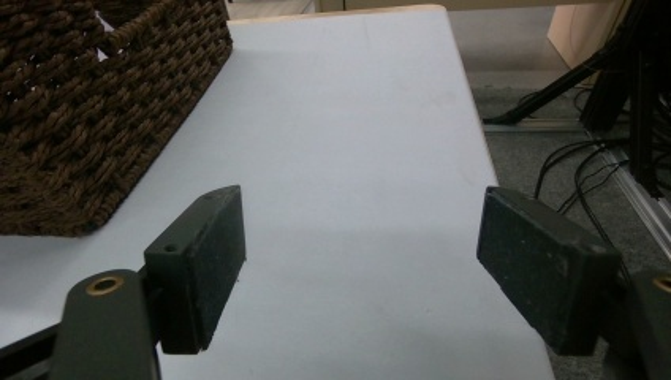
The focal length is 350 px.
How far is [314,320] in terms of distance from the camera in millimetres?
133

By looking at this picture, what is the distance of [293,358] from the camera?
0.124 metres

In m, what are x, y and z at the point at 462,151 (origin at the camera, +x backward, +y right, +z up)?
(-0.194, 0.072, 0.022)

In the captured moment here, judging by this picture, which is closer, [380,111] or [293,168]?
[293,168]

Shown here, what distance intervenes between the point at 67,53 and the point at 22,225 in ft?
0.307

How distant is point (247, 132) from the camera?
0.238 meters

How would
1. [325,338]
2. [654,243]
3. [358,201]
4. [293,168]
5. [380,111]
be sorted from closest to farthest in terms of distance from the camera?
[325,338] → [358,201] → [293,168] → [380,111] → [654,243]

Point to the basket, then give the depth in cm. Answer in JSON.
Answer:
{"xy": [72, 135], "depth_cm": 17.0}

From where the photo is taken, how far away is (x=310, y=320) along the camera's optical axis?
13.3cm

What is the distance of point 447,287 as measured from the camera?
0.136 meters

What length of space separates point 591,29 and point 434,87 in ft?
4.858

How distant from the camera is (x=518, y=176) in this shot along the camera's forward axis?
1.057 m

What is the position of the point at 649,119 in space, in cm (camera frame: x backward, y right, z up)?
(-93.5, 86.1, 19.2)

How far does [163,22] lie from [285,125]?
0.373 feet

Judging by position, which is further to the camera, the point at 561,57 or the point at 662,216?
the point at 561,57

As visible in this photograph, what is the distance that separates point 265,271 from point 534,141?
4.111 feet

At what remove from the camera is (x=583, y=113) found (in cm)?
117.3

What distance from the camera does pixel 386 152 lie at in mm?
202
